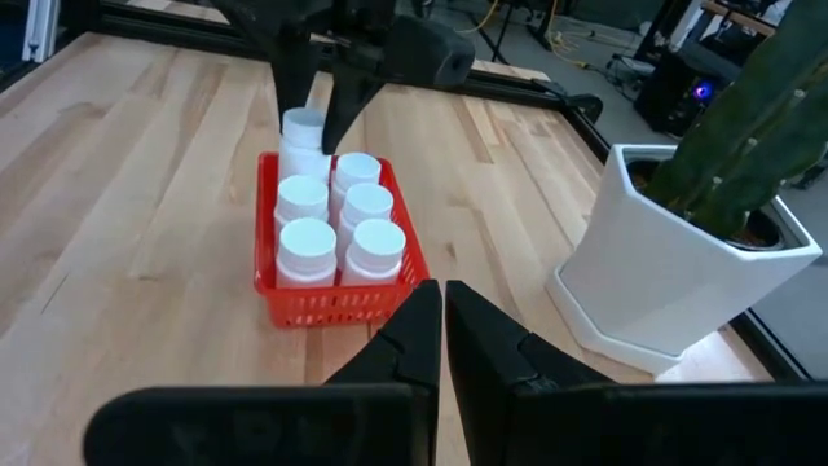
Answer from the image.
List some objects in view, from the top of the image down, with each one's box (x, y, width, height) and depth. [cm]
- green cactus: [644, 0, 184, 239]; 24.3 cm
- white plant pot: [547, 145, 275, 229]; 29.6 cm
- red plastic basket: [254, 153, 174, 174]; 27.9 cm

